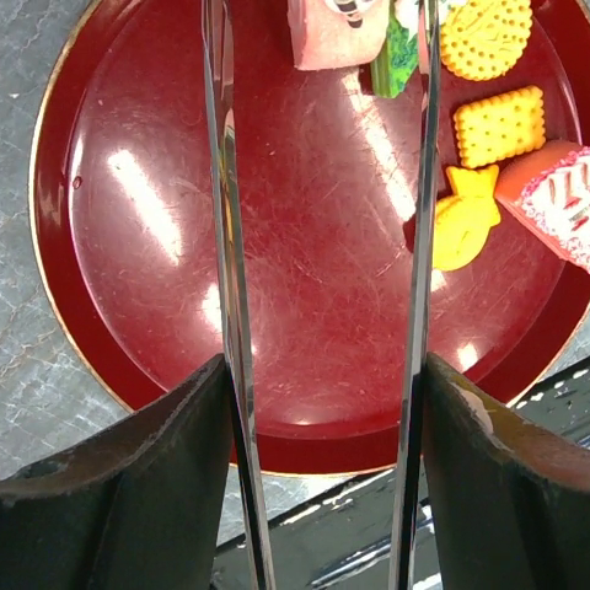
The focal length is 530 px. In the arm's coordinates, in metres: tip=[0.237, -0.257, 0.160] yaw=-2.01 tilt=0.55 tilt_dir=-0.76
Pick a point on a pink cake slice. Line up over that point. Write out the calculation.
Pink cake slice: pixel (331, 30)
Where the gripper would land: (274, 237)
Error right in the image ≈ 0.022 m
Error up in the image ≈ 0.094 m
Image right, in the arm's axes = (cos(yaw), sin(yaw)) = (cos(-2.01), sin(-2.01)) = (-0.425, -0.905)
Image up, in the arm's axes = (-sin(yaw), cos(yaw)) = (0.905, -0.425)
Move = error right · image right + error up · image up = 0.022 · (-0.425, -0.905) + 0.094 · (0.905, -0.425) = (0.076, -0.060) m
Goal = tip + move = (0.237, -0.257) + (0.076, -0.060) = (0.313, -0.317) m
Distance to move = √(0.076² + (-0.060)²) = 0.097 m
Lined up before the move (within 0.02 m)? 0.097 ≥ 0.02, so no
